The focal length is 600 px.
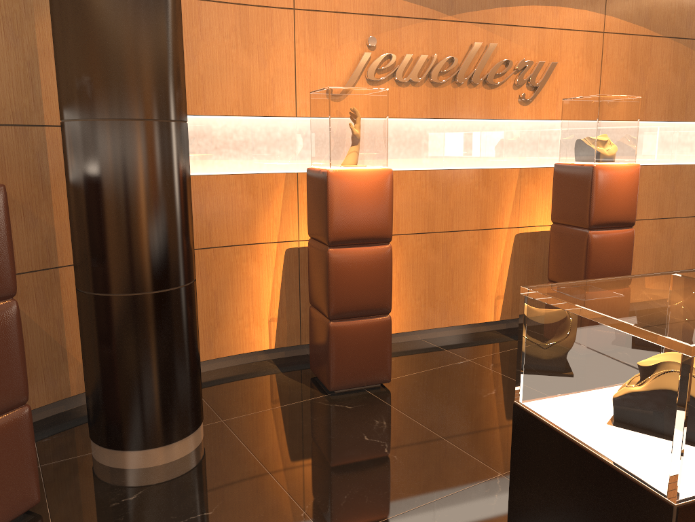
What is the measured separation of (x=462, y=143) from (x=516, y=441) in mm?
3428

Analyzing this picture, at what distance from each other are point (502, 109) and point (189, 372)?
3352mm

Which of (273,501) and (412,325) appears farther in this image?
(412,325)

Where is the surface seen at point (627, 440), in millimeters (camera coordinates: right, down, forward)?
(687, 441, 1477)

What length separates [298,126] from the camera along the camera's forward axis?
4.44m

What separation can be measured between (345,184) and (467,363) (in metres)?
1.79

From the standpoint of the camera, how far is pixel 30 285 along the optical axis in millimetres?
3509

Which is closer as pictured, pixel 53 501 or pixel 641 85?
pixel 53 501

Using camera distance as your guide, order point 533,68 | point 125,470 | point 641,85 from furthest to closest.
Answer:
point 641,85, point 533,68, point 125,470

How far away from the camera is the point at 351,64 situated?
4.49m

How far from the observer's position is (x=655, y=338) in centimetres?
138

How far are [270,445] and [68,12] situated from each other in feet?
7.88

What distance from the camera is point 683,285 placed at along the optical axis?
183 centimetres

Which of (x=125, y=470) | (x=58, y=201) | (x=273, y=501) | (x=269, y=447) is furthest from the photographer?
(x=58, y=201)

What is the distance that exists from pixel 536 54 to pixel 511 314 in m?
2.24

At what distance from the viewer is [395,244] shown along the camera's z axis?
16.0 ft

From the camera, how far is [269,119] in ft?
14.3

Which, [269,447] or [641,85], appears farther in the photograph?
[641,85]

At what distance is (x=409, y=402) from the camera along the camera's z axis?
12.9ft

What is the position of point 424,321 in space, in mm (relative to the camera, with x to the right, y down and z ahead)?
(654, 516, 5109)

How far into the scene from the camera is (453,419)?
3677 mm

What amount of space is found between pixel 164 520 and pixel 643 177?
5.07 meters

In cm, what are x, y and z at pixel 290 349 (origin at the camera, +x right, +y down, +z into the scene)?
(-45, 70, 478)
